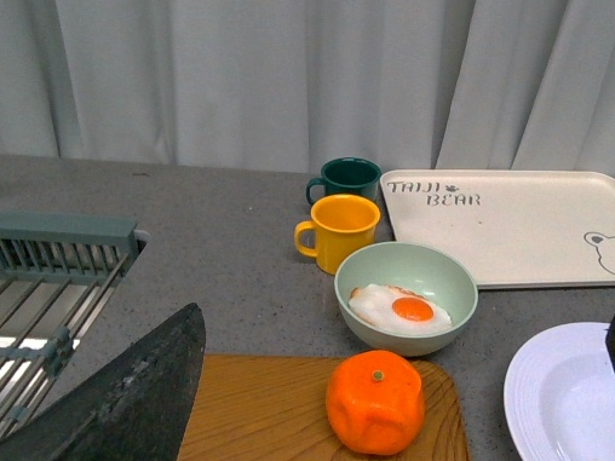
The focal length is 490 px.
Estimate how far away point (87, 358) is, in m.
0.436
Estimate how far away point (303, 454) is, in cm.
35.8
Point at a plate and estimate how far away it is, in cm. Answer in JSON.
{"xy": [523, 229], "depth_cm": 65.4}
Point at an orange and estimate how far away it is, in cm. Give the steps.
Location: (375, 404)
Edge pixels: (375, 350), (375, 454)
Apparent span = 454 − 350 = 104 px
Actual span ≈ 7.3 cm
Depth = focal length × actual span ÷ apparent span = 490 × 7.3 ÷ 104 = 34.4 cm
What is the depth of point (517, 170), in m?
0.764
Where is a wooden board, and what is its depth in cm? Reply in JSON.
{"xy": [263, 453], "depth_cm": 35.6}
